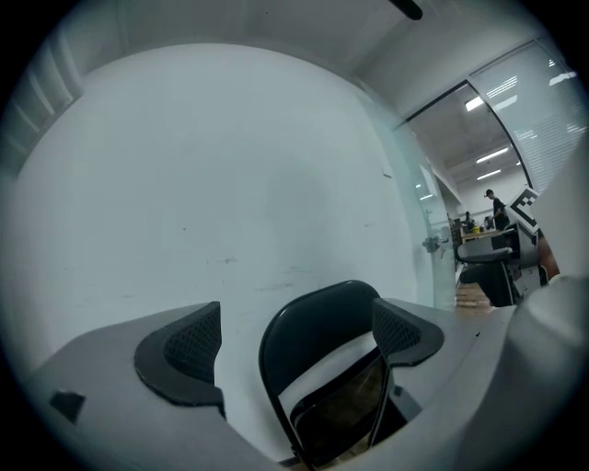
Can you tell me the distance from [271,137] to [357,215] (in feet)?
1.356

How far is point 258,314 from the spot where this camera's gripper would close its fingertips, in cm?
26.2

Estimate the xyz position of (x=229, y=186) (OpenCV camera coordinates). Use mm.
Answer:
(-179, -126, 331)

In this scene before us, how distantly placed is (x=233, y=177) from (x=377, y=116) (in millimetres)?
1300

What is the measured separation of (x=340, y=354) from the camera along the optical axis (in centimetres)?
35.8

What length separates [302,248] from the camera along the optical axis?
38.4 centimetres

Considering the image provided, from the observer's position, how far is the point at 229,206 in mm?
323

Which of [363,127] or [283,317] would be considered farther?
[363,127]

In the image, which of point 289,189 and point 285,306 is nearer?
point 285,306

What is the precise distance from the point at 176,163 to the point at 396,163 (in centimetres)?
113.4

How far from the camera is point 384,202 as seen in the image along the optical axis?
598mm

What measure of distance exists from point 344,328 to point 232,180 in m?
0.517

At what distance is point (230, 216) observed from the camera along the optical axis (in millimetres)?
320

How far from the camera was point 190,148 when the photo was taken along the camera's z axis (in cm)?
29.8

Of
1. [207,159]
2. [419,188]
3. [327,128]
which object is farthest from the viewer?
[419,188]

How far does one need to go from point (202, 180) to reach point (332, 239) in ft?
1.340

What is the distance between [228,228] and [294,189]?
0.216 m

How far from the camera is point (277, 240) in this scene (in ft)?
1.179

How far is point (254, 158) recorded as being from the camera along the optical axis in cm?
37.2

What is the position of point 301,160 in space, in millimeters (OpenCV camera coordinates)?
(10, -252, 440)

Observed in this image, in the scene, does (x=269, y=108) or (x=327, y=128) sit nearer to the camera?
(x=269, y=108)

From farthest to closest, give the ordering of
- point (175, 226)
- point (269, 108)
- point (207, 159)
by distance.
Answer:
1. point (269, 108)
2. point (207, 159)
3. point (175, 226)

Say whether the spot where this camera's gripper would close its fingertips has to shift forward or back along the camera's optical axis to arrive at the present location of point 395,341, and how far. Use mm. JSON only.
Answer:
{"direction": "back", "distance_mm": 56}

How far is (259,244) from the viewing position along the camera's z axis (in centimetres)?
33.8

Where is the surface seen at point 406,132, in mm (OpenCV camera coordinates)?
(1030, -984, 951)

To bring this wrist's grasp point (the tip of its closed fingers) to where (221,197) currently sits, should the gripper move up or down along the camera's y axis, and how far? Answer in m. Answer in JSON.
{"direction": "up", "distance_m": 0.147}

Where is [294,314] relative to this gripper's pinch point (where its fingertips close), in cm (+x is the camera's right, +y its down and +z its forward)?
(-1.9, 13.3, 19.0)
